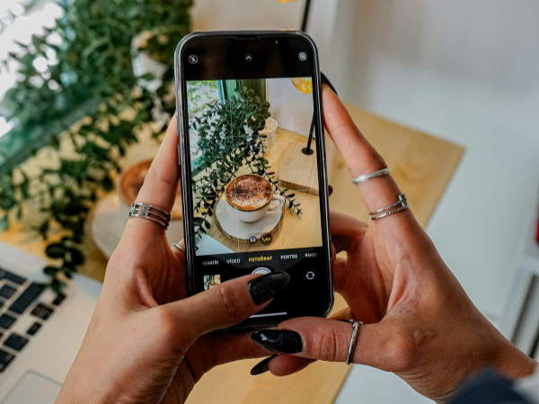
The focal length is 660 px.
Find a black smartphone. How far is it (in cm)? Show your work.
Position in the image: (255, 165)
Edges: (236, 33), (277, 321)
Size in the image = √((277 - 236)² + (321 - 33)²) = 291 px
Real size ≈ 14.7 cm
Depth = focal length · real size / size in the image = 660 · 14.7 / 291 = 33.3 cm
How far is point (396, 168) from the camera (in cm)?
48.8
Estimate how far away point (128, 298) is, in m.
0.300
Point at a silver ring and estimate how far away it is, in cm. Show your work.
Position in the image: (352, 340)
Edges: (349, 365), (356, 321)
Size in the image = √((356 - 349)² + (365 - 321)²) = 45 px
Real size ≈ 2.0 cm
Depth = focal length · real size / size in the image = 660 · 2.0 / 45 = 29.3 cm
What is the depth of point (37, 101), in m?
0.429
